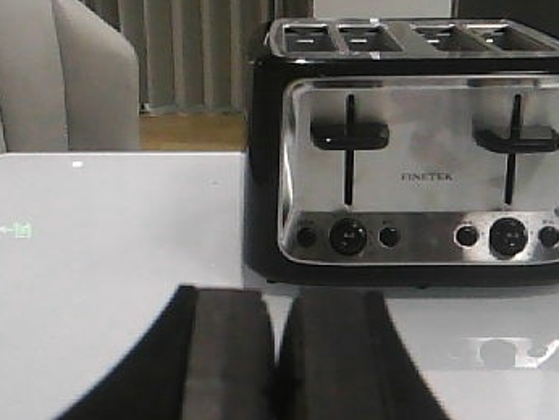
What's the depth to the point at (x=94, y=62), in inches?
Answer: 63.5 in
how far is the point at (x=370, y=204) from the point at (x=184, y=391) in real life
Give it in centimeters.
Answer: 49.0 cm
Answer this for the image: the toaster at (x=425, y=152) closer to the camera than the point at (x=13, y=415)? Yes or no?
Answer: no
